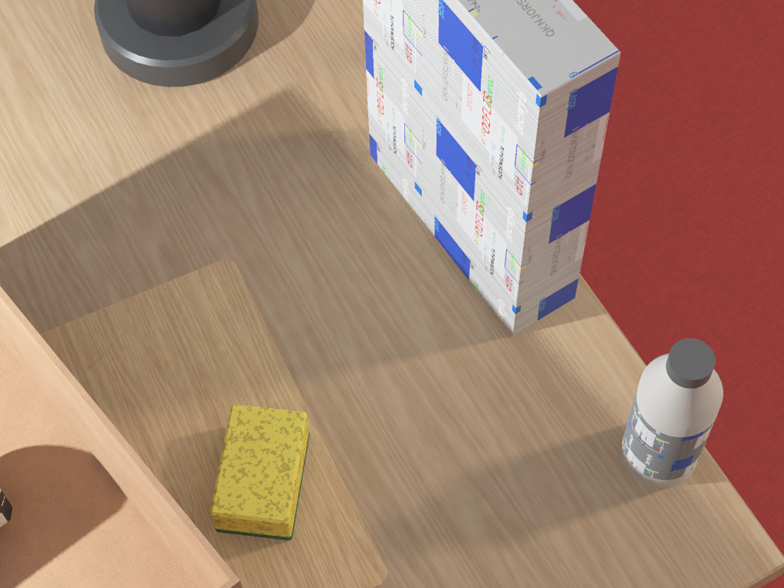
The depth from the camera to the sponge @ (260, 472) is 1.083 metres.
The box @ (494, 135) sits 1.001 metres from the camera.
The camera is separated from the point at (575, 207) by 1.058 metres.
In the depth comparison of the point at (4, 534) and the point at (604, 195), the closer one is the point at (4, 534).
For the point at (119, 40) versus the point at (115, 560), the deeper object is the point at (119, 40).
